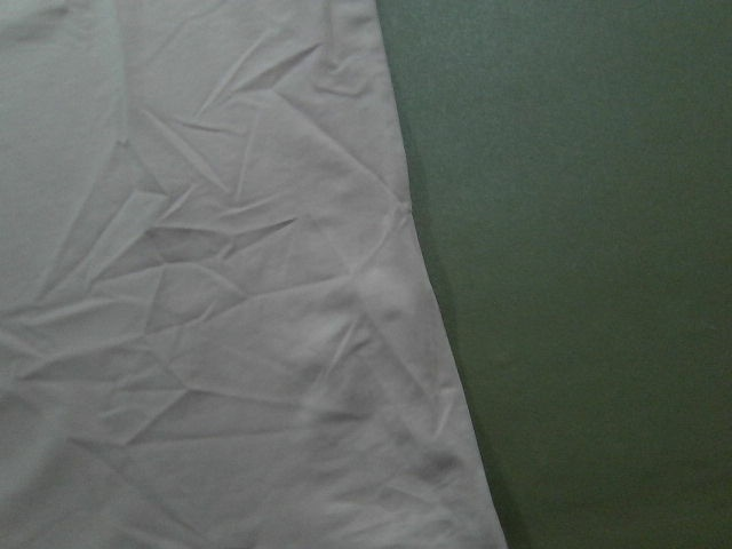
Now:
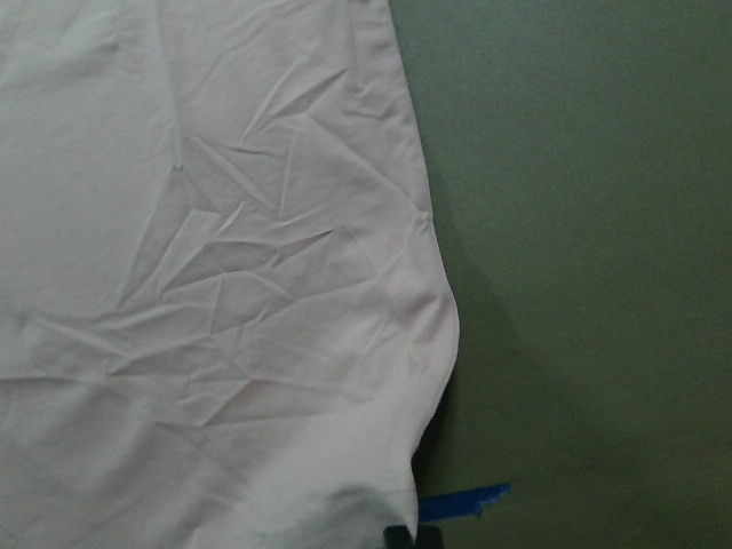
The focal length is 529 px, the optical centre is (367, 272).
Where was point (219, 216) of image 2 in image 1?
[165, 199]
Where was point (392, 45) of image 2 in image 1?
[373, 19]
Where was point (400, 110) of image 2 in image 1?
[379, 88]
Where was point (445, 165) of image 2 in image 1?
[426, 150]
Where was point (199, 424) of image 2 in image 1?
[122, 443]
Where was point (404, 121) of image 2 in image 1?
[382, 100]
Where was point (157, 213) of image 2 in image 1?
[94, 193]
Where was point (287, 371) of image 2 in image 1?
[233, 380]
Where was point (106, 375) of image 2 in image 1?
[16, 380]
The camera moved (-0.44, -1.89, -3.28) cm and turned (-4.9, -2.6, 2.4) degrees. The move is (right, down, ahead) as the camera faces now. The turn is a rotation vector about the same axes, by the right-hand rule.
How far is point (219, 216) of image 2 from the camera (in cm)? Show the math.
In image 1: (165, 199)
Lens distortion: small
Corrected for the turn = (165, 199) rotated by (4.9, 2.6, -2.4) degrees = (186, 162)
Parallax in y = 162 - 216 = -54 px
Pixels from centre = 162 - 272 = -110 px
Depth = (focal length * move down - pixels from centre * move ahead) / parallax = (529 * (-1.89) - (-110) * (-3.28)) / (-54) = (-999.81 - 360.8) / (-54) = -1360.61 / (-54) = 25.2 cm
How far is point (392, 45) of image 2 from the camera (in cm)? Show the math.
In image 1: (373, 19)
Lens distortion: small
Corrected for the turn = (373, 19) rotated by (4.9, 2.6, -2.4) degrees = (386, -40)
Parallax in y = -40 - 45 = -85 px
Pixels from centre = -40 - 272 = -312 px
Depth = (focal length * move down - pixels from centre * move ahead) / parallax = (529 * (-1.89) - (-312) * (-3.28)) / (-85) = (-999.81 - 1023.36) / (-85) = -2023.17 / (-85) = 23.8 cm
